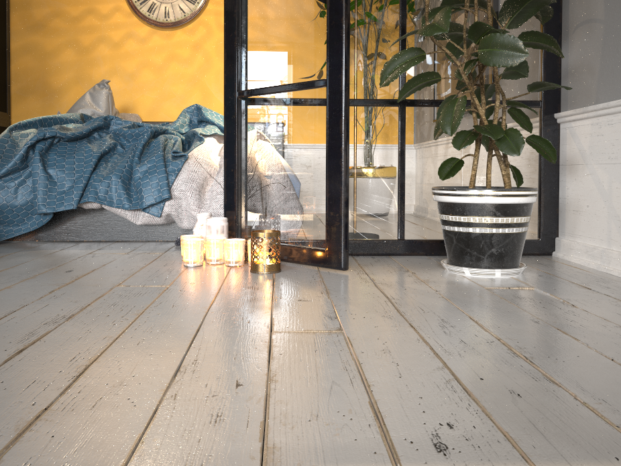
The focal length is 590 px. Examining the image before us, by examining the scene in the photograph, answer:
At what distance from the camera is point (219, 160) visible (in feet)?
9.71

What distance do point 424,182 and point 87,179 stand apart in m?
1.56

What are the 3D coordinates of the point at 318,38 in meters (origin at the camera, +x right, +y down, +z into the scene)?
(0.03, -0.69, 2.05)

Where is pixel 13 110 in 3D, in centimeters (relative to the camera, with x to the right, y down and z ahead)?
(-250, -103, 491)

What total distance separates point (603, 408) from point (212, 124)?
2663mm

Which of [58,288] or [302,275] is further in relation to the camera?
[302,275]

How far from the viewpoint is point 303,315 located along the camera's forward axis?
1449mm

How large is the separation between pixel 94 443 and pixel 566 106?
7.38ft

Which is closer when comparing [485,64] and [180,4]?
[485,64]

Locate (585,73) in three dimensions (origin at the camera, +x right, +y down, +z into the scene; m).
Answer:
(1.06, -0.61, 2.25)

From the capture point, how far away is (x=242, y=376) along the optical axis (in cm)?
102

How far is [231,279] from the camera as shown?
1.91 m

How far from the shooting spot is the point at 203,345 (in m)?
1.19

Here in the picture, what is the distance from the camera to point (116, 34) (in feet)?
16.0

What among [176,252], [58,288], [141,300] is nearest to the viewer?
[141,300]

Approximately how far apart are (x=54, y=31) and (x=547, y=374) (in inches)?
197

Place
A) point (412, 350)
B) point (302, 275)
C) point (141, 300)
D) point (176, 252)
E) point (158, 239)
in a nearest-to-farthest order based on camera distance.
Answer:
point (412, 350), point (141, 300), point (302, 275), point (176, 252), point (158, 239)

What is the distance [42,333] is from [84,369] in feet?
0.95

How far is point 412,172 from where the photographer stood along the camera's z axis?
247cm

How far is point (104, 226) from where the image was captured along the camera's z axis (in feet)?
9.57

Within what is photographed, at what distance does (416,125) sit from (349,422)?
1.80 m

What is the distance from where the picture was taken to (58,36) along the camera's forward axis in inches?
192

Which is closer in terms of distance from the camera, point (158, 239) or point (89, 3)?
point (158, 239)
